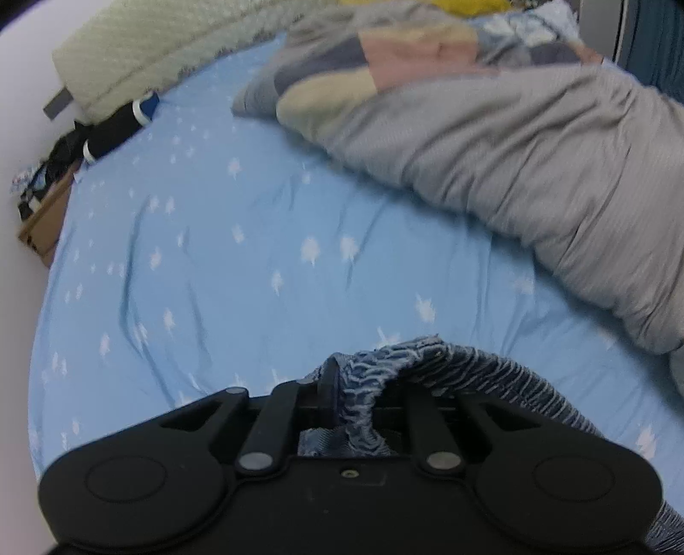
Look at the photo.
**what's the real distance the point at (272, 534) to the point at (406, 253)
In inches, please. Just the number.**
12.2

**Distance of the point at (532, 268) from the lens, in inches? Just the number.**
11.3

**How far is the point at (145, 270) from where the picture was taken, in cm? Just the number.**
41.8

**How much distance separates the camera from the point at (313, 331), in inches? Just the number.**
12.3

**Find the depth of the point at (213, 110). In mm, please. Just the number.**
645

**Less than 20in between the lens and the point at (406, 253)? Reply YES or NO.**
YES

